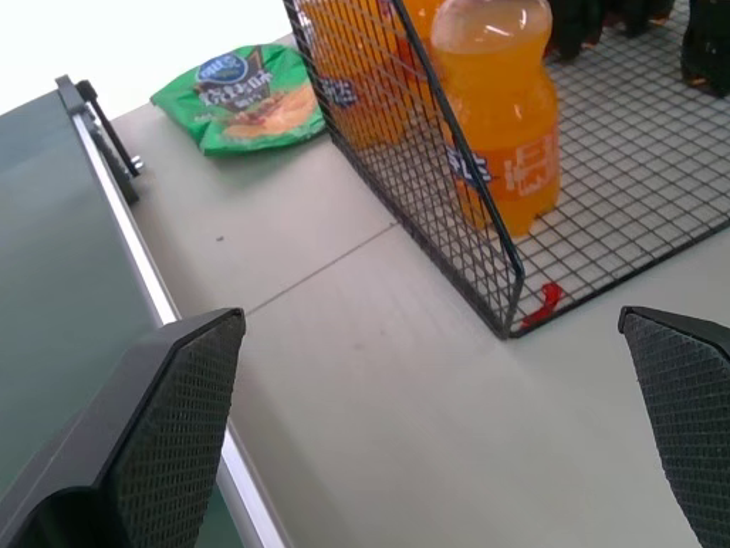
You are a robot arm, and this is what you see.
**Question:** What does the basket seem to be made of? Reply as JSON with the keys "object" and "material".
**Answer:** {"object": "basket", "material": "metal wire"}

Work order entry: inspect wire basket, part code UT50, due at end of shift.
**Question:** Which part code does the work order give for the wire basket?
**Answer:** UT50

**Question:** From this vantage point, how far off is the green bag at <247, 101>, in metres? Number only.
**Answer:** 0.516

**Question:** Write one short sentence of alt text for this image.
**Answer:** A gripper's view of a pale surface with a green snack bag and a black wire basket holding bottles of orange drink.

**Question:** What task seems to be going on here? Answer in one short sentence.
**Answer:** A gripper seems to be handling grocery items, perhaps at a checkout counter.

